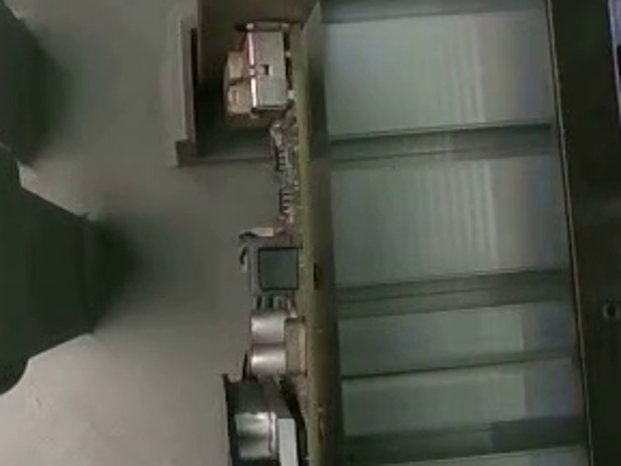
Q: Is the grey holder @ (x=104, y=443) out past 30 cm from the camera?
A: Nope
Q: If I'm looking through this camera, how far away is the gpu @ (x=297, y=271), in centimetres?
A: 15.3 cm
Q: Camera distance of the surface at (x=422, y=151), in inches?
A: 9.1 in
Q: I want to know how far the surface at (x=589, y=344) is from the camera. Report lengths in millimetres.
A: 219 mm
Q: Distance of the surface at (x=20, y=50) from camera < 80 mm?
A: Nope
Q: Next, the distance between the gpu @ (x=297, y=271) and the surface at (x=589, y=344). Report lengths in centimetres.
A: 10.0 cm
